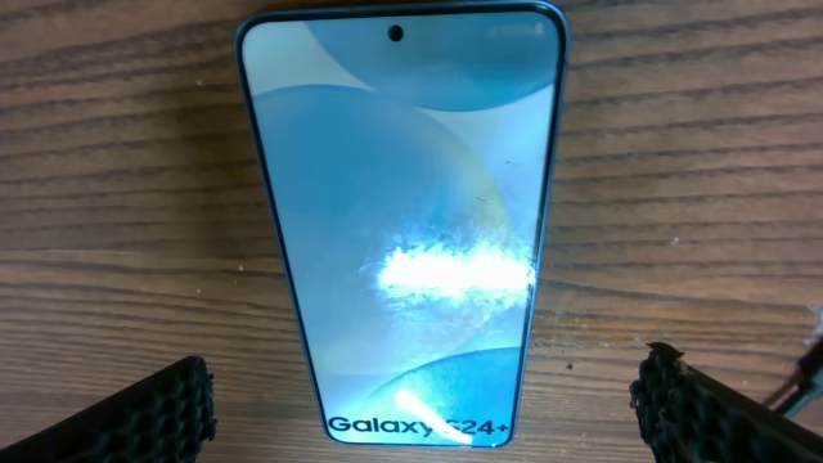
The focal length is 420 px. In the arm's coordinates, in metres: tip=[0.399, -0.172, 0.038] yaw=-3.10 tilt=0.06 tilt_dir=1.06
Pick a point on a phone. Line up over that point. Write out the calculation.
Phone: at (404, 94)
Where the gripper would land: (413, 283)
Offset right in the image ≈ -0.003 m
Offset up in the image ≈ 0.056 m
Image right, in the arm's axes = (cos(yaw), sin(yaw)) = (cos(-3.10), sin(-3.10)) = (-0.999, -0.042)
Image up, in the arm's axes = (-sin(yaw), cos(yaw)) = (0.042, -0.999)
Move = offset right × image right + offset up × image up = -0.003 × (-0.999, -0.042) + 0.056 × (0.042, -0.999) = (0.005, -0.056) m
Target = tip + move = (0.399, -0.172) + (0.005, -0.056) = (0.404, -0.228) m
Distance to move = √(0.005² + (-0.056)²) = 0.056 m
Lined up to begin with (within 0.02 m)? 0.056 ≥ 0.02, so no
